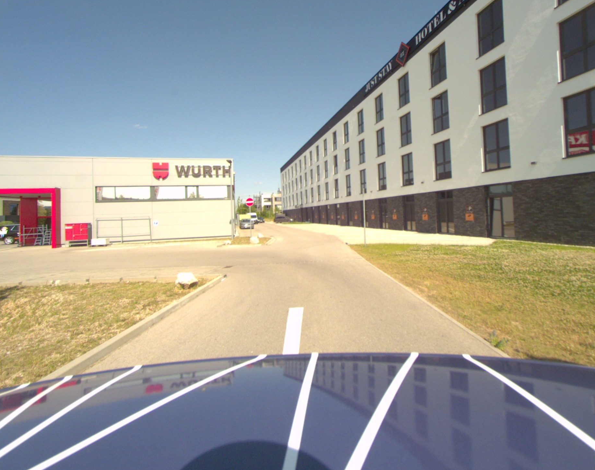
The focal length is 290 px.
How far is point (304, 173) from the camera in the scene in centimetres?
5530

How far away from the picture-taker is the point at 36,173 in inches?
872

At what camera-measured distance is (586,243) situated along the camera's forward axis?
10876mm

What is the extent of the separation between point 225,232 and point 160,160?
7.66 metres

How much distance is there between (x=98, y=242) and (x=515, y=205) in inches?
1031

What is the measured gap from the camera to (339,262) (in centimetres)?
1156

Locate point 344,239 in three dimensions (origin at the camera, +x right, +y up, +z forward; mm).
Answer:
(3215, -291, 19591)

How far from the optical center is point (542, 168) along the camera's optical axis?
479 inches

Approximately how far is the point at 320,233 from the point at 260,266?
1520 centimetres

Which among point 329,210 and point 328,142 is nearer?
point 328,142

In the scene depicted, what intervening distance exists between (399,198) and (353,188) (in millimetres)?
9872

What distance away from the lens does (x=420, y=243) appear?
15.8 m

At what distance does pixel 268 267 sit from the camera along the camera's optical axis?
11.6m

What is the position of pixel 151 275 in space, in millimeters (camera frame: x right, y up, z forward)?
(-5250, -1438, 11250)

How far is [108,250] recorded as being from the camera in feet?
65.8

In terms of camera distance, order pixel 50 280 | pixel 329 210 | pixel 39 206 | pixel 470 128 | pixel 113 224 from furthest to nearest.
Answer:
1. pixel 329 210
2. pixel 39 206
3. pixel 113 224
4. pixel 470 128
5. pixel 50 280

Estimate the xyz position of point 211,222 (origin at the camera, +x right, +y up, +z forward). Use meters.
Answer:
(-7.03, 1.11, 24.84)

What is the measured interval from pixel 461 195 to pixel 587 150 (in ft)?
21.1

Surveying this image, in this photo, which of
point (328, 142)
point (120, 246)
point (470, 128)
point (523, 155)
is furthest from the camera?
point (328, 142)

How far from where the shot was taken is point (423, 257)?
35.2 feet

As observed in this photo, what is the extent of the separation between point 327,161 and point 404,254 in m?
32.5

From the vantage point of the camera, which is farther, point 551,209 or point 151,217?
point 151,217
